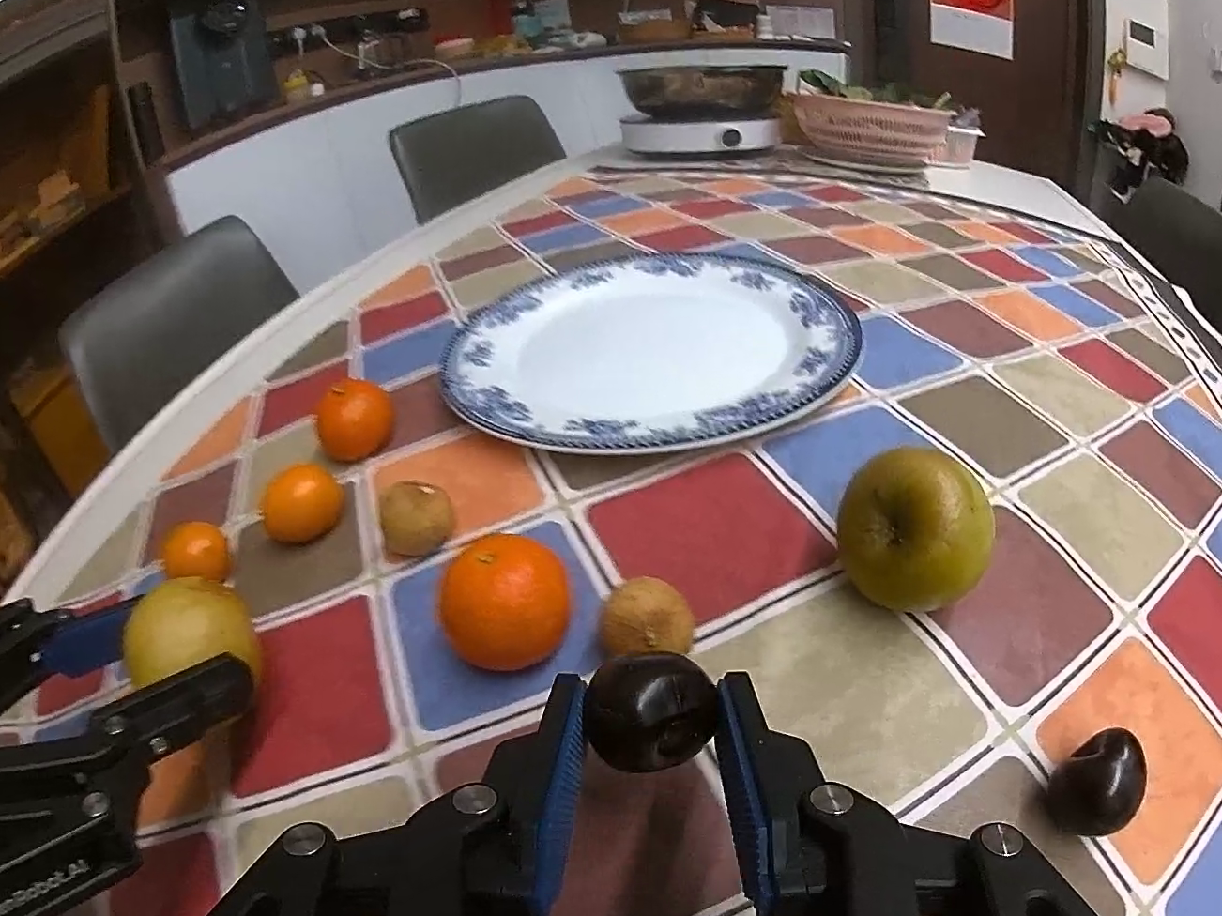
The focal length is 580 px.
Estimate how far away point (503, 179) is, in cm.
85.2
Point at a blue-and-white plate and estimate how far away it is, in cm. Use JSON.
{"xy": [654, 352], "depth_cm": 28.6}
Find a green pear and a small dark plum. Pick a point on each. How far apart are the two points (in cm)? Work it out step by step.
Green pear: at (915, 526), depth: about 14.5 cm
Small dark plum: at (649, 708), depth: about 10.9 cm
Offset across the image: about 8.0 cm
Depth offset = 14.5 - 10.9 = 3.6 cm
Distance = sqrt(offset across the image^2 + depth offset^2) = sqrt(8.0^2 + 3.6^2) = 8.8 cm
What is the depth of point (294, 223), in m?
0.832
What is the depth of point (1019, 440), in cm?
22.3
